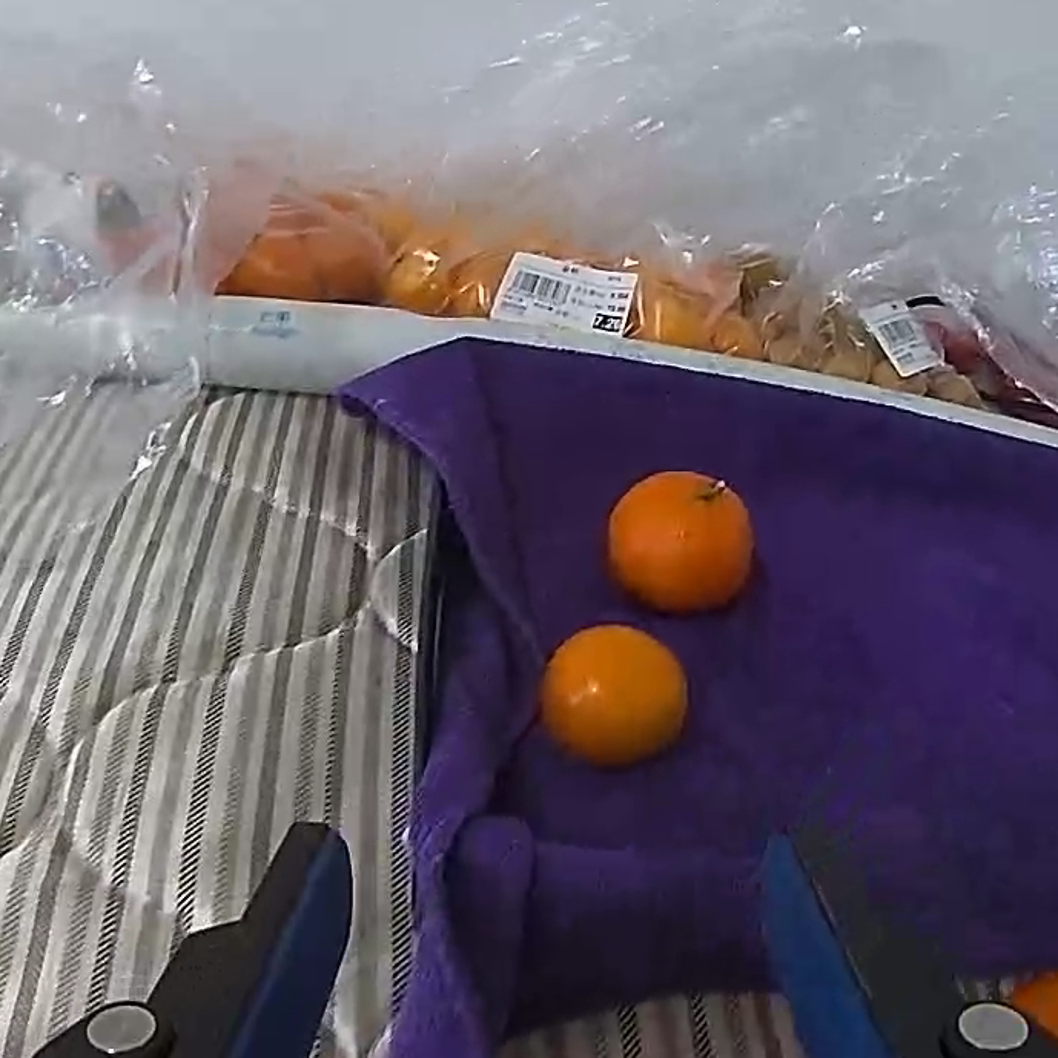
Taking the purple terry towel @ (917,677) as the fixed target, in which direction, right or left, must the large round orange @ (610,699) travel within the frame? right
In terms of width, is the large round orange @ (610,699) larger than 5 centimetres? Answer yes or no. no
